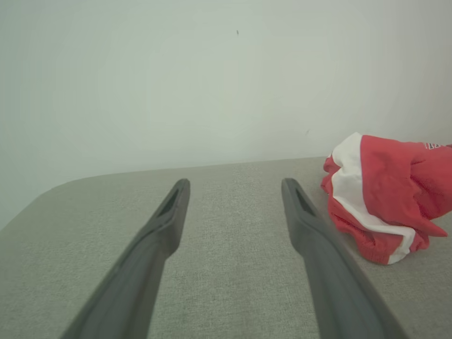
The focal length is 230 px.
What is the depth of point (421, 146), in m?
0.237
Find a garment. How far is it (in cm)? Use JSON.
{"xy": [402, 188], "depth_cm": 22.0}
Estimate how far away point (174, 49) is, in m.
0.492
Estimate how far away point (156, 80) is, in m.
0.517
